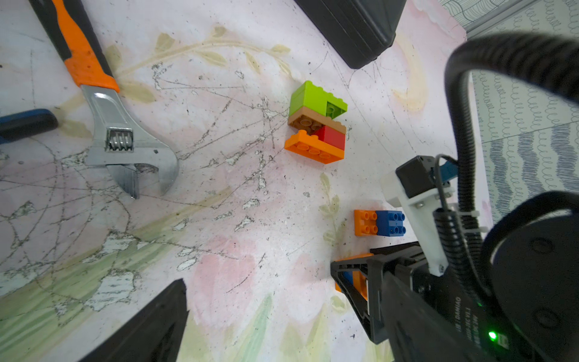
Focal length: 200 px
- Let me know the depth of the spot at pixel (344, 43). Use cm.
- 28.3 cm
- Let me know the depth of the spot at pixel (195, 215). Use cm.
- 17.8 cm
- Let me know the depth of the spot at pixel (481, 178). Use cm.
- 51.7 cm
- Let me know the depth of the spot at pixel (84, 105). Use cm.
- 15.0 cm
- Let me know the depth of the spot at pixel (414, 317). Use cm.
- 7.4 cm
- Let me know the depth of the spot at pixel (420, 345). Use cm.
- 7.3 cm
